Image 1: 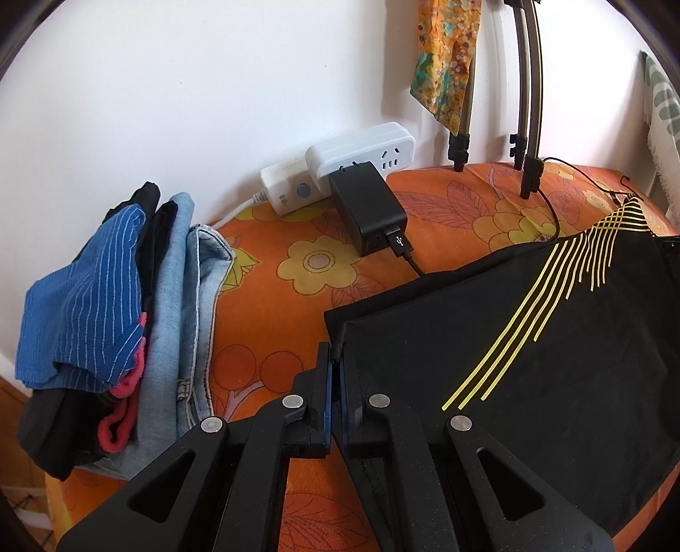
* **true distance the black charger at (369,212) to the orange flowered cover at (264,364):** 12.5 cm
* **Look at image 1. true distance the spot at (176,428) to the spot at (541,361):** 21.6 cm
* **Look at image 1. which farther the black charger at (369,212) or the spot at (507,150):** the spot at (507,150)
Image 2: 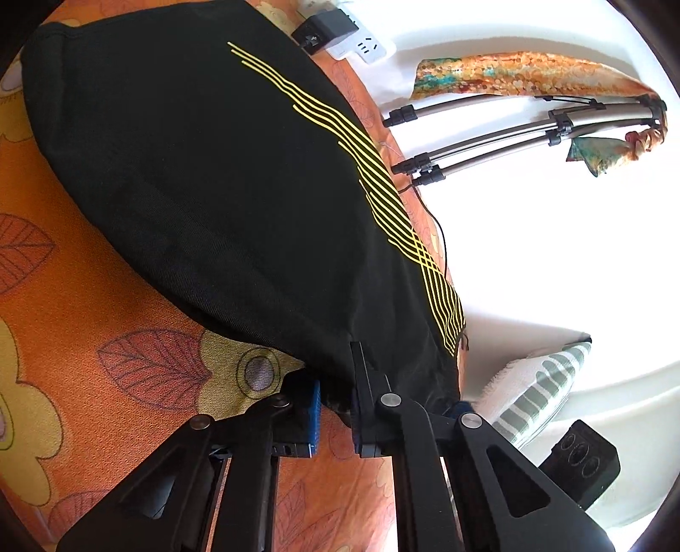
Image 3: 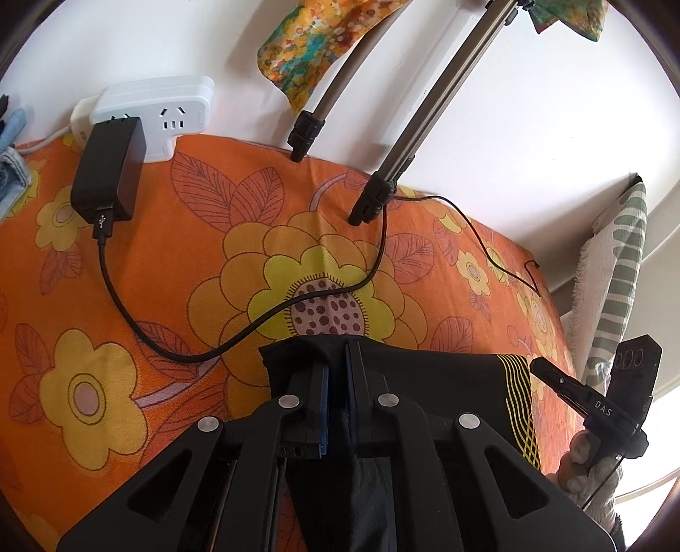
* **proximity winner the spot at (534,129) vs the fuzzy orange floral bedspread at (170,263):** the fuzzy orange floral bedspread at (170,263)
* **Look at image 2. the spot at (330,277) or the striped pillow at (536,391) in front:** the spot at (330,277)
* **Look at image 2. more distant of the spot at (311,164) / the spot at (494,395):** the spot at (494,395)
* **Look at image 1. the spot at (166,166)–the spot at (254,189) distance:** 10.7 cm
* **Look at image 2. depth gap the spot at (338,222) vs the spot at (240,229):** 5.5 cm
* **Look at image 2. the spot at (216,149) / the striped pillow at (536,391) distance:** 78.2 cm
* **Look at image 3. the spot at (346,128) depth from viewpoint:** 23.3 cm
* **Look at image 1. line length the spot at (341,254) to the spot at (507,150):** 30.1 cm
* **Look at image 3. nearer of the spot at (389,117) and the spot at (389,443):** the spot at (389,443)
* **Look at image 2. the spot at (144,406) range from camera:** 7.0 cm
